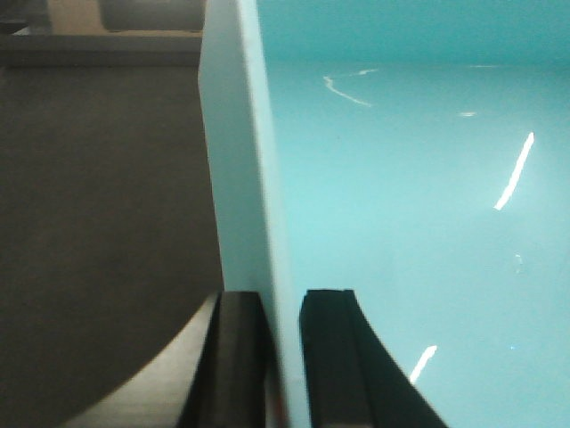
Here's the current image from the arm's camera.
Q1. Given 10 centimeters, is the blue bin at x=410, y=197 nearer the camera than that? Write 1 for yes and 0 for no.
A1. 0

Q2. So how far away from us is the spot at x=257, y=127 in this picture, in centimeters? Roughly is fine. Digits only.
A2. 11

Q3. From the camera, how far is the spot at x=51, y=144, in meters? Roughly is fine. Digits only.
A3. 0.75

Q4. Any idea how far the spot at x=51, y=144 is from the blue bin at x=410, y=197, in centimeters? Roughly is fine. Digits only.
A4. 69

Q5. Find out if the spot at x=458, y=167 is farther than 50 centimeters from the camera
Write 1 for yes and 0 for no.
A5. 0

